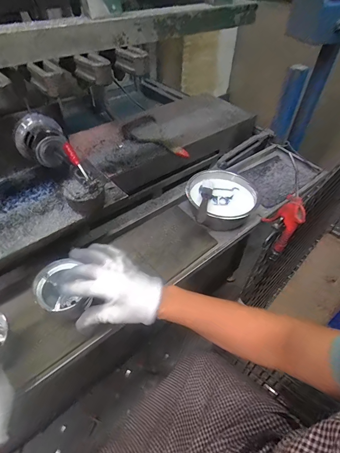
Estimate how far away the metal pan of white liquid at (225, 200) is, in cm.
66.3
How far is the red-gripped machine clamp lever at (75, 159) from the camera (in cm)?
44.0
